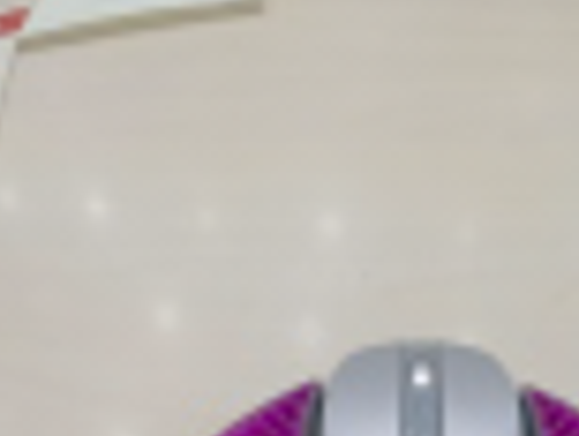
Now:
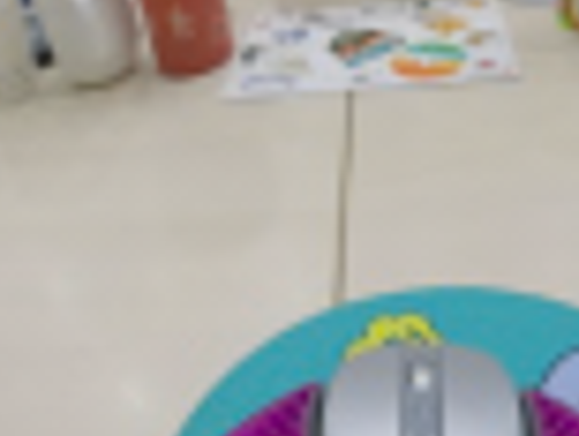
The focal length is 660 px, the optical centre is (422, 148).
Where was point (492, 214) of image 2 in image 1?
out of view
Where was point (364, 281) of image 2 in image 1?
out of view
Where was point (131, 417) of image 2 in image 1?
out of view
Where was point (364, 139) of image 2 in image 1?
out of view
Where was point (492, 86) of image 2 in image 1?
out of view
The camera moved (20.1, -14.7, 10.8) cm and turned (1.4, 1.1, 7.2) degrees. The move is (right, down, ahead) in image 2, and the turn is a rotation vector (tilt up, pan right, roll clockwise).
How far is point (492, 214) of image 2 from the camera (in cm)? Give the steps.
In image 1: out of view, so can't triangulate
Depth by eye ≈ 33.7 cm
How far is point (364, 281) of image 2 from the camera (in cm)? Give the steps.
In image 1: out of view, so can't triangulate
Depth by eye ≈ 30.5 cm
